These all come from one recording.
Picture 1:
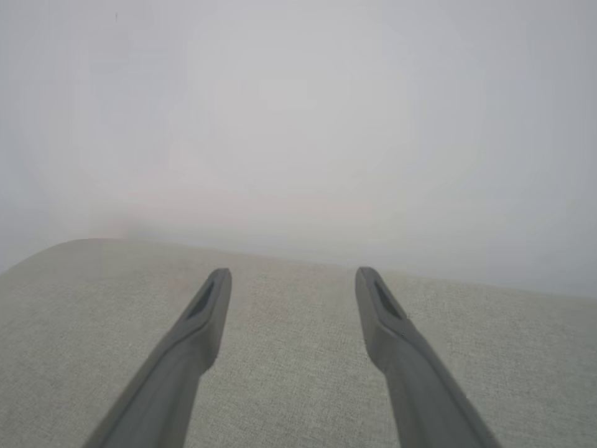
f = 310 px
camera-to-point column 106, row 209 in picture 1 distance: 71 centimetres
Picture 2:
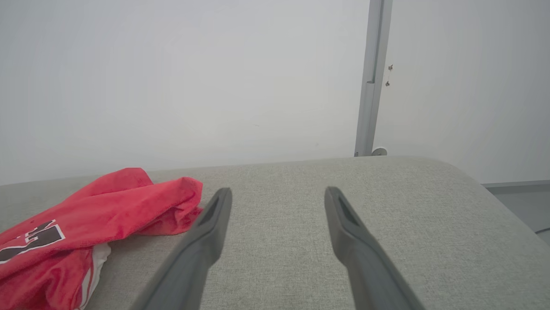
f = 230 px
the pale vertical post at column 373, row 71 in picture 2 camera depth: 59 centimetres
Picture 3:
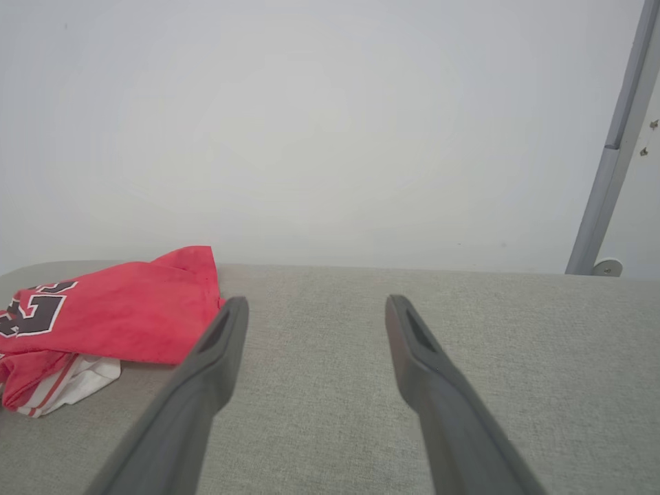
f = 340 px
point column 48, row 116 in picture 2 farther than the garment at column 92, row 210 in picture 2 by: 30 centimetres
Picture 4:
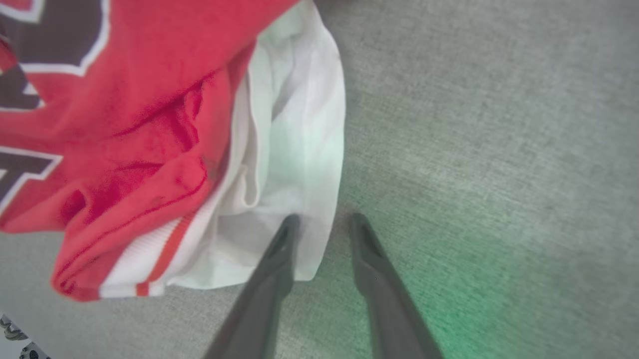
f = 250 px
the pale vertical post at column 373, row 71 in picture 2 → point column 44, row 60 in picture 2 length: 78 centimetres
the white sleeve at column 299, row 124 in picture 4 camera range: 9 centimetres
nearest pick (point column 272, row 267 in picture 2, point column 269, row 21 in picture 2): Point column 272, row 267 in picture 2
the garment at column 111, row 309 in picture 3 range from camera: 29 centimetres
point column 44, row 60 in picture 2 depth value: 49 centimetres
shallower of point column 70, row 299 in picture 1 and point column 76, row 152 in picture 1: Point column 70, row 299 in picture 1
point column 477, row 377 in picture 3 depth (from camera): 28 centimetres
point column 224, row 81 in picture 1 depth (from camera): 48 centimetres
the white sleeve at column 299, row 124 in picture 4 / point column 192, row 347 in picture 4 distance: 12 centimetres
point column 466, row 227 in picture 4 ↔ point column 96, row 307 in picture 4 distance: 18 centimetres
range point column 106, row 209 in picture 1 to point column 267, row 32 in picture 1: 56 centimetres
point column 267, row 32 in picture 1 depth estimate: 42 centimetres
